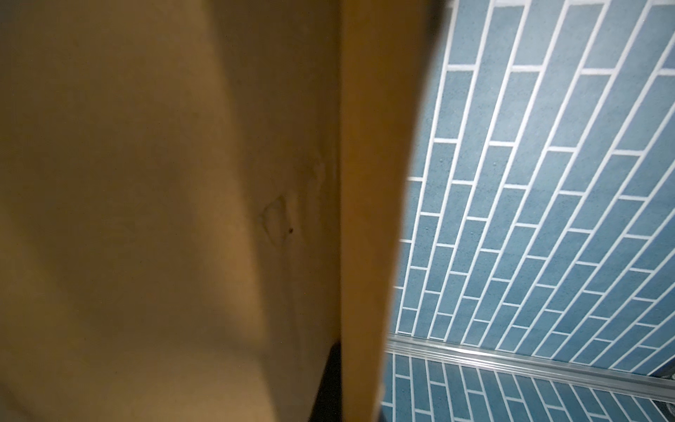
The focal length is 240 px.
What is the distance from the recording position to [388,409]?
0.53 metres

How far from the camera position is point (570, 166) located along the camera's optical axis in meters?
0.36

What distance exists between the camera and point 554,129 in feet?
1.13

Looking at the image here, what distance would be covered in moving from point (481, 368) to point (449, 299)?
8.45 inches

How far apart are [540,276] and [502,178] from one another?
8.93 inches

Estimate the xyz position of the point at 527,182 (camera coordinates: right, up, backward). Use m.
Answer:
(0.298, 0.059, -0.386)

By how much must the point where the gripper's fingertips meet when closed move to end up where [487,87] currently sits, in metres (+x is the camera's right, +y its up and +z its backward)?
(0.202, 0.225, -0.239)

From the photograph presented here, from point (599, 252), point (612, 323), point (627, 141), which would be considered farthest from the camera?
point (612, 323)

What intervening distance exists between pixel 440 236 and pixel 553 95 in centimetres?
25.5

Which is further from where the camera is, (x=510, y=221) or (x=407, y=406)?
(x=407, y=406)

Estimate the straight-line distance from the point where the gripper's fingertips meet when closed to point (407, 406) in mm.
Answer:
571

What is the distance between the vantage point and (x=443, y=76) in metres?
0.34

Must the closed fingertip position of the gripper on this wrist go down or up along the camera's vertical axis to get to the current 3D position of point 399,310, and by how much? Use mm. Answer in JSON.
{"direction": "down", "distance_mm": 157}

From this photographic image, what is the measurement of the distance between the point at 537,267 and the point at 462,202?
0.20 m

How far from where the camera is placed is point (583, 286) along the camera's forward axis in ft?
1.53

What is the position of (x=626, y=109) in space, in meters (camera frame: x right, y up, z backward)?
(0.376, 0.140, -0.317)

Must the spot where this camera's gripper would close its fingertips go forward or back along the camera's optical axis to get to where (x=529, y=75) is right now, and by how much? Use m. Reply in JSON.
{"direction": "forward", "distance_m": 0.223}

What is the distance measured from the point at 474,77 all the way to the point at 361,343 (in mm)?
386

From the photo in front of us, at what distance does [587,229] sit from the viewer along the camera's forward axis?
40.7cm

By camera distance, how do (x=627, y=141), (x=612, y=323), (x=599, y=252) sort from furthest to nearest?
(x=612, y=323) > (x=599, y=252) > (x=627, y=141)

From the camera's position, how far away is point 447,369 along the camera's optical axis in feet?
1.96

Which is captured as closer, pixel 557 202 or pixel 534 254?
pixel 557 202

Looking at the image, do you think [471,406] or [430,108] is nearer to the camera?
[430,108]

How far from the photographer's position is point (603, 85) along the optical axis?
309 millimetres

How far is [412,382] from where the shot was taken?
1.886 ft

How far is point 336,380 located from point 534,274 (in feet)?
1.81

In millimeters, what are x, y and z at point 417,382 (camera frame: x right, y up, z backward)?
(178, -364, -573)
